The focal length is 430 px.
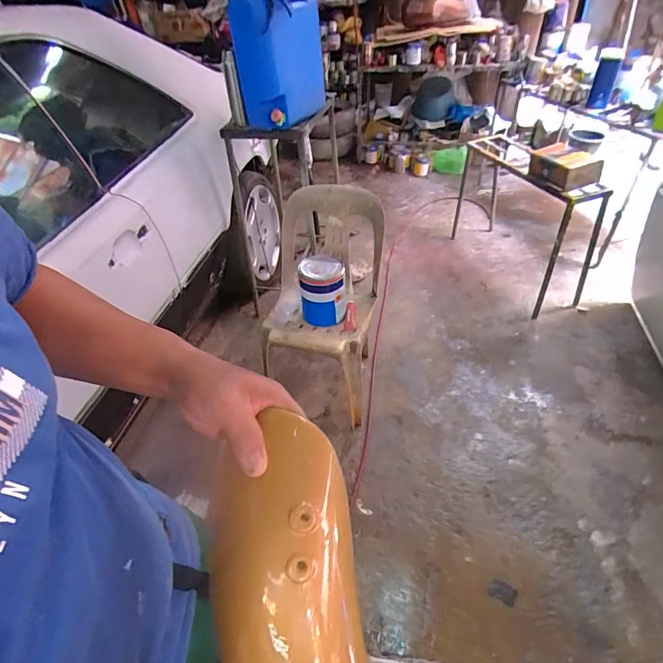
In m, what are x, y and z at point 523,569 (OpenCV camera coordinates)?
(0.547, 0.677, 1.211)

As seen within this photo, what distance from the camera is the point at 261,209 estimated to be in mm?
2174

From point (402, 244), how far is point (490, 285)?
0.634 metres

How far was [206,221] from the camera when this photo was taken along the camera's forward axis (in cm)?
181.9

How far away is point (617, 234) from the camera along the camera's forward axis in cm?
217.2

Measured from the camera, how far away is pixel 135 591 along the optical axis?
349mm

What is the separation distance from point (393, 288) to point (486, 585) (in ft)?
4.294

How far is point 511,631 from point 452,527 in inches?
11.45

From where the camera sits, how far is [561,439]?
1.516 meters

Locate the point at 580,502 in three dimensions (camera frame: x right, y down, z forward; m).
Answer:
(0.777, 0.535, 1.329)

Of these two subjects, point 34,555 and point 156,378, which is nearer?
point 34,555

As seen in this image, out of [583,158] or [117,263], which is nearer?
[117,263]

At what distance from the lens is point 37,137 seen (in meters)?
1.735

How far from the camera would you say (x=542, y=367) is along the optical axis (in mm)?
1767

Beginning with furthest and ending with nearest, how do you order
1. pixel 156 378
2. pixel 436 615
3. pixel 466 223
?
pixel 466 223 → pixel 436 615 → pixel 156 378

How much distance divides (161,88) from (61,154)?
1.767 feet

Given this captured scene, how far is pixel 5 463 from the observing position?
0.851ft

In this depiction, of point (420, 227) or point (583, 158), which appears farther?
point (420, 227)

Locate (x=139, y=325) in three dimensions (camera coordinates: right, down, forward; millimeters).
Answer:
(-181, -5, 401)

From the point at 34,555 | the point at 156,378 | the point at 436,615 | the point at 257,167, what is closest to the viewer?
the point at 34,555

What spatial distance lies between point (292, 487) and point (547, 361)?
1.718 m

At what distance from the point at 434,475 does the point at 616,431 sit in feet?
2.214

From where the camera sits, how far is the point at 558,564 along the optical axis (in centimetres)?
121.1
